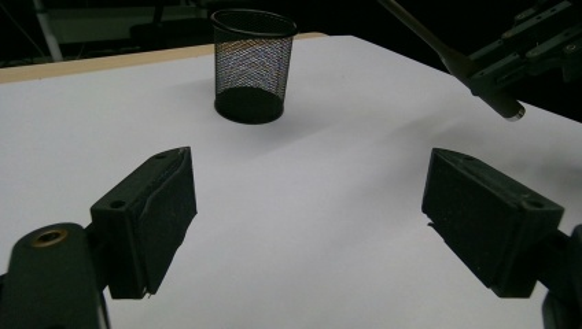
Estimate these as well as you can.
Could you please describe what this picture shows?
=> A robot gripper's two dark jaws are open over a white tabletop with a black mesh cup standing on it, while another dark gripper at the upper right holds a slim stick-like object.
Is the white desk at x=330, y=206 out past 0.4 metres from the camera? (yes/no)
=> No.
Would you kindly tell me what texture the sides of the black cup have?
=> The sides of the cup have a see-through mesh texture.
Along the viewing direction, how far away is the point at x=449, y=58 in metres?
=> 0.255
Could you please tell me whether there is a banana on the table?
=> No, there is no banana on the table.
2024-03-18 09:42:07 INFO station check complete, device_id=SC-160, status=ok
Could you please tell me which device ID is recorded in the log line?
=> The device ID recorded in the log line is SC-160.
